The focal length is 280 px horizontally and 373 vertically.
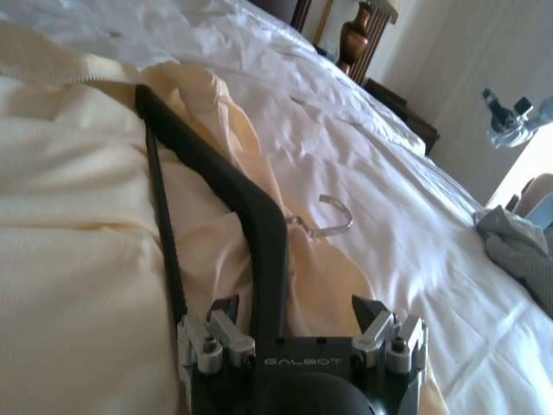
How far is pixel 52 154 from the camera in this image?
0.699 feet

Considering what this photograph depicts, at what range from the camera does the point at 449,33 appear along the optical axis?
2.817 meters

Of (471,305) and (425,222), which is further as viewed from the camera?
(425,222)

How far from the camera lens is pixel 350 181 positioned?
529 millimetres

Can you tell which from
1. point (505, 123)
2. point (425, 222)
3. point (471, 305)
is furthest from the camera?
point (505, 123)

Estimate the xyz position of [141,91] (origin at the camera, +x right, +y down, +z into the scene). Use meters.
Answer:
(-0.168, -0.111, 0.336)

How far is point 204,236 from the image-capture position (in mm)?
242

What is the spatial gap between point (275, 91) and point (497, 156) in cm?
266.7

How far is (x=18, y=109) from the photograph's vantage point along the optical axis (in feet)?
0.758

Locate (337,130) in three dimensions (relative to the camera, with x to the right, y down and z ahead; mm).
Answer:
(149, -161, 728)

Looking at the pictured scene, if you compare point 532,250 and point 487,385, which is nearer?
point 487,385

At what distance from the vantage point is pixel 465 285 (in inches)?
17.71

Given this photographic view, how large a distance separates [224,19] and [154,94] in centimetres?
47.8

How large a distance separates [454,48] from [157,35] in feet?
10.281

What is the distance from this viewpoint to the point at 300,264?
0.266 m

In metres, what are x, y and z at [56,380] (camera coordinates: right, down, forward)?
(-0.110, 0.062, 0.137)

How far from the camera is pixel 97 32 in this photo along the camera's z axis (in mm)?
492

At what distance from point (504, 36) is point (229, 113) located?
3215 millimetres

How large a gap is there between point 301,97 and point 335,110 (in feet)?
0.486

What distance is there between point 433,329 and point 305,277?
0.176m

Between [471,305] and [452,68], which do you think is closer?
[471,305]

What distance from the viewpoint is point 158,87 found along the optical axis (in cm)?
37.3

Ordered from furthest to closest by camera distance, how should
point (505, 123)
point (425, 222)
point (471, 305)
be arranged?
point (505, 123)
point (425, 222)
point (471, 305)
